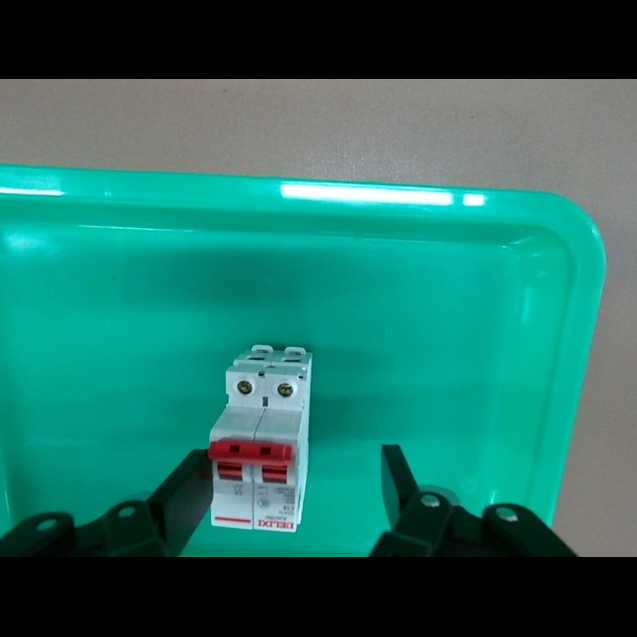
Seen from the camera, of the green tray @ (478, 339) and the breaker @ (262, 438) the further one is the green tray.
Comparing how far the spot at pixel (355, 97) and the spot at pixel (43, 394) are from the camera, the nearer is the spot at pixel (355, 97).
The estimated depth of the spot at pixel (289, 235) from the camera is 19.5 cm.
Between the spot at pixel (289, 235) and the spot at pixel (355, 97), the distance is 7.2 cm.
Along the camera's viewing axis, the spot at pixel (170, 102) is 18.1 cm out.
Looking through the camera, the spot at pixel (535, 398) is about 19.3 cm away.
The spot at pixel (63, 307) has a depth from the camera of 20.3 cm.
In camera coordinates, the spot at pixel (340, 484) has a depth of 22.9 cm.
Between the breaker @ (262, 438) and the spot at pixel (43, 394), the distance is 14.7 cm.
